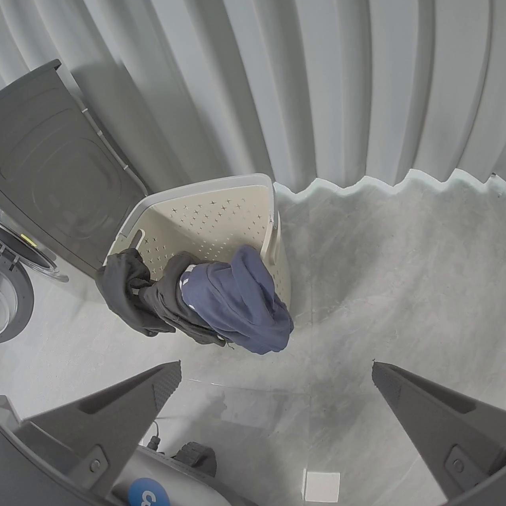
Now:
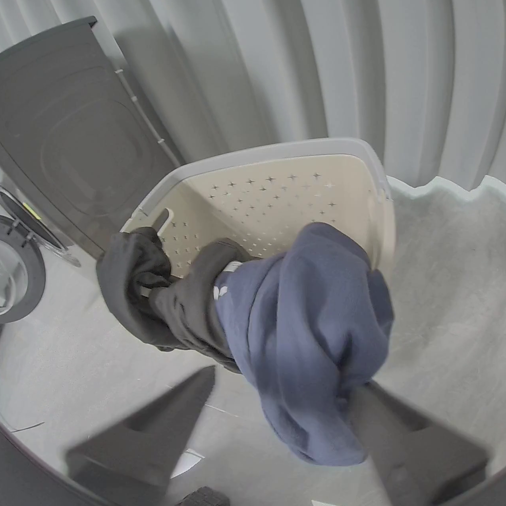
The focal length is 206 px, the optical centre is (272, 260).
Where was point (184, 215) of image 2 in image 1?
[153, 232]
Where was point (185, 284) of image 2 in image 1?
[161, 282]
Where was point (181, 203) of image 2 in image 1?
[150, 224]
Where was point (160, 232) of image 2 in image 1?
[137, 248]
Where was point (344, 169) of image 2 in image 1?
[260, 194]
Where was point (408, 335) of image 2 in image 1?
[333, 307]
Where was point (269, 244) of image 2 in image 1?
[221, 248]
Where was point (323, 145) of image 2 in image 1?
[245, 179]
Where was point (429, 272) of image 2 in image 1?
[352, 257]
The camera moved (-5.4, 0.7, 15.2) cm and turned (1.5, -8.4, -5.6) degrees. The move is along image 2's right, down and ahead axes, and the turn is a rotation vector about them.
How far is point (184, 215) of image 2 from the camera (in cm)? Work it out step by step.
Same point in image 1: (153, 232)
Lens distortion: too large to triangulate
Estimated depth ≈ 40.9 cm
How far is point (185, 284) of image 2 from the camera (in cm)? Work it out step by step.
Same point in image 1: (161, 282)
Lens distortion: too large to triangulate
Estimated depth ≈ 19.2 cm
